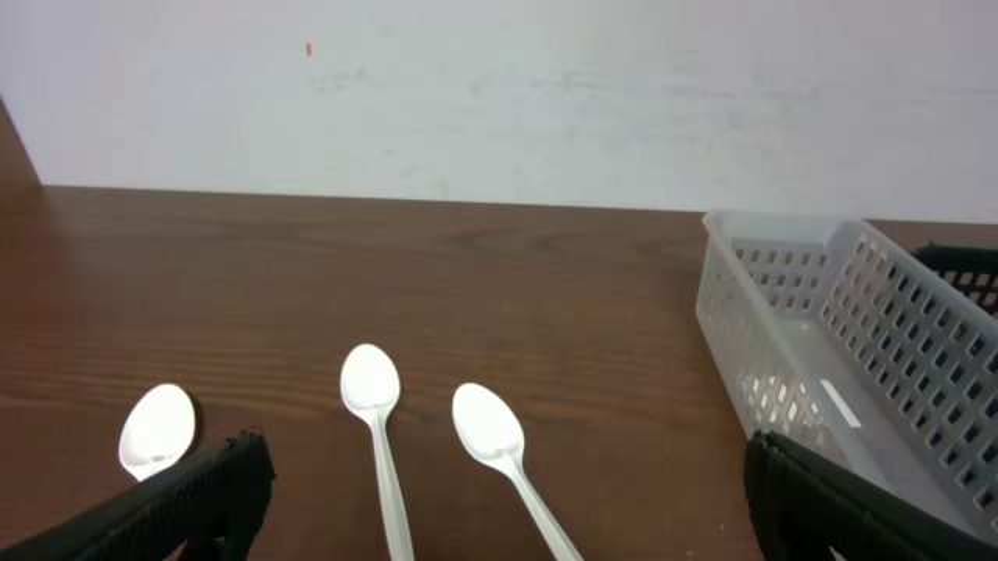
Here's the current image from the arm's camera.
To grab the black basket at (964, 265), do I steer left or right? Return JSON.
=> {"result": "right"}
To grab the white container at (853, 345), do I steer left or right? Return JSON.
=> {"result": "right"}
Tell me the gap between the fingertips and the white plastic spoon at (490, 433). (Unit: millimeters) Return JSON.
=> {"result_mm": 222}
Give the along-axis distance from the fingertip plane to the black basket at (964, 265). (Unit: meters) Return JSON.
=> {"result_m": 0.261}
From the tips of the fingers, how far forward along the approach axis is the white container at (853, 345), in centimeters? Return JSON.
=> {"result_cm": 23.5}
